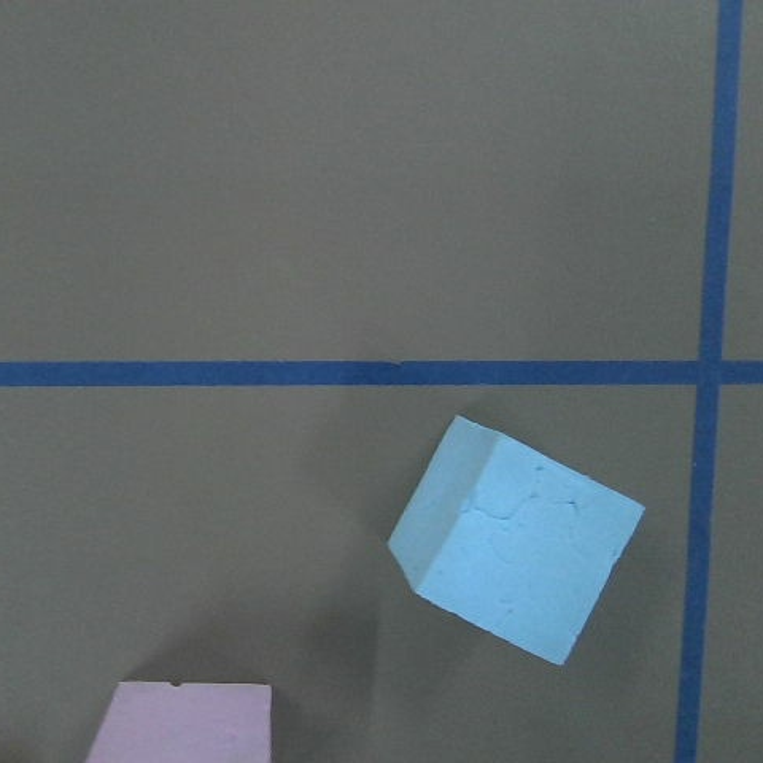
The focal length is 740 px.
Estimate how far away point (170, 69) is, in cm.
28.6
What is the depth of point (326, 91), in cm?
29.1
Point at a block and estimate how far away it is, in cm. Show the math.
Pixel: (507, 539)
Edge pixels: (415, 491), (602, 587)
Apparent span = √((602 - 415)² + (587 - 491)²) = 210 px
Physical span ≈ 7.7 cm
Distance = focal length · physical span / apparent span = 740 · 7.7 / 210 = 27.1 cm
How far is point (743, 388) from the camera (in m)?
0.311
